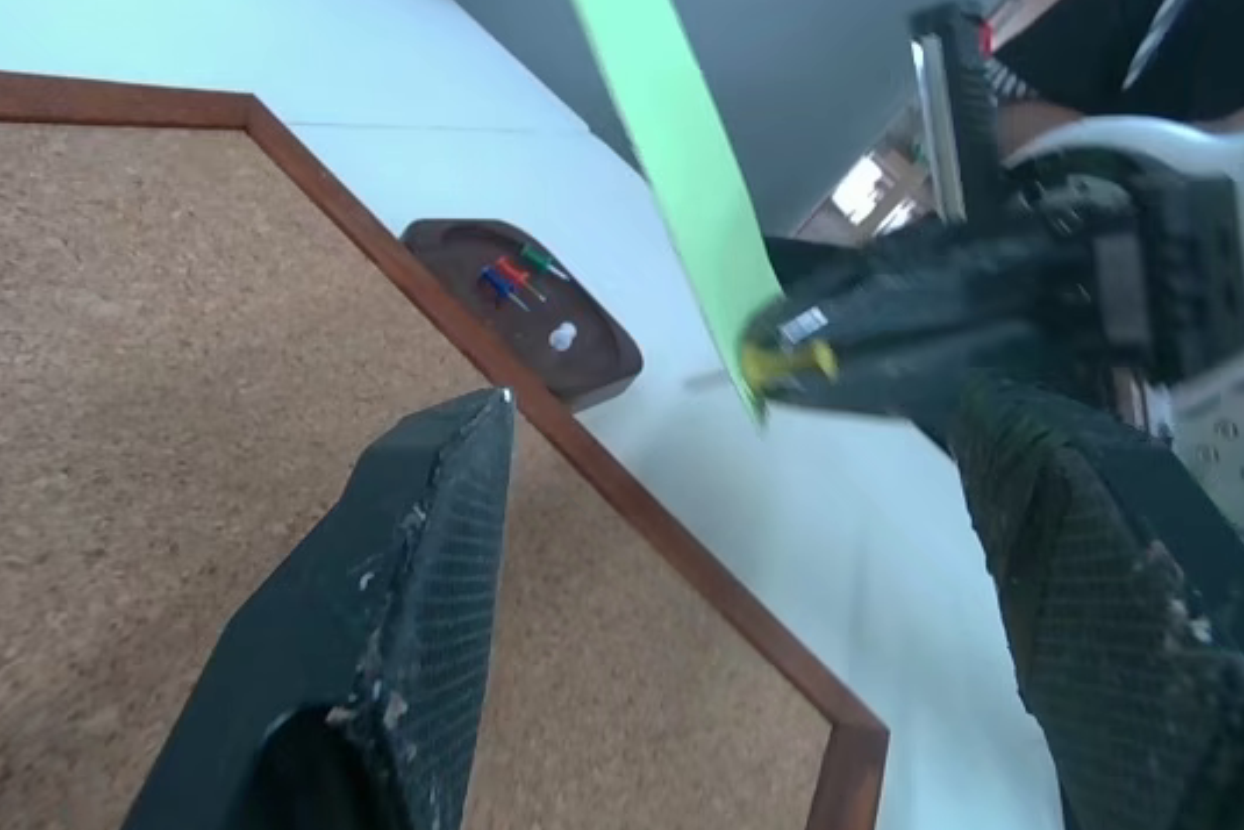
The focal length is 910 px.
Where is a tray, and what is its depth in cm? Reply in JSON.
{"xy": [528, 310], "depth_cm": 34.8}
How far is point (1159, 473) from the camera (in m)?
0.073
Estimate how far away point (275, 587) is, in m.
0.066
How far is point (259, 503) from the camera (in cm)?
19.0
